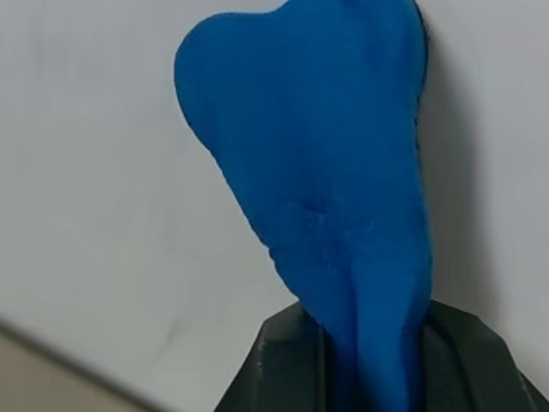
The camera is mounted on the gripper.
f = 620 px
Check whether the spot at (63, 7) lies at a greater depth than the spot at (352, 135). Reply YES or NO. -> YES
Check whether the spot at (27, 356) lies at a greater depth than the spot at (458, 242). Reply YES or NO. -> YES
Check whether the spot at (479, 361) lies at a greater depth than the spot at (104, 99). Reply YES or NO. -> NO
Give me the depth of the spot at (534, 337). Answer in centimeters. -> Roughly 9.4 centimetres
